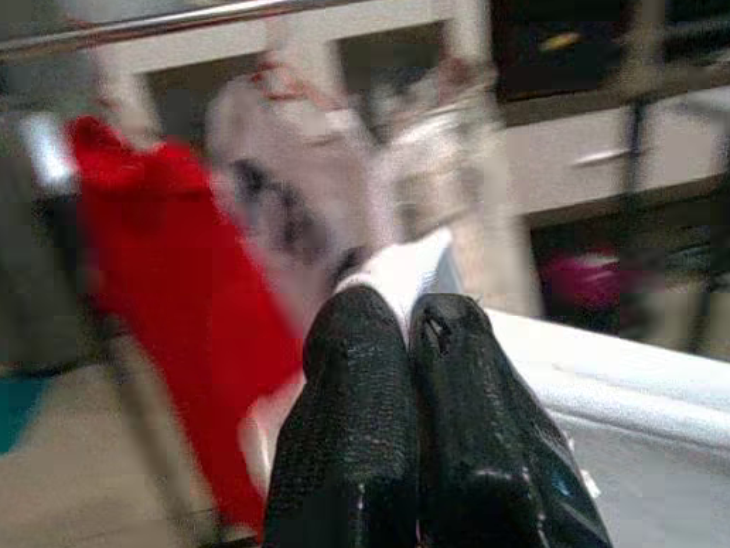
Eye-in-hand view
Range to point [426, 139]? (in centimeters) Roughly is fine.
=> About 54 centimeters from the camera.
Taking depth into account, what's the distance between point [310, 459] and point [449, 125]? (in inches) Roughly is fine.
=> approx 21 inches
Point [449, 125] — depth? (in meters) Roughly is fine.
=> Point [449, 125] sits about 0.56 meters away.
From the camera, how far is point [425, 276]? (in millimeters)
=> 103 millimeters.
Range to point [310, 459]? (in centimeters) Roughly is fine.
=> Roughly 6 centimeters.
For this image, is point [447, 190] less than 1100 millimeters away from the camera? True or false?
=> true
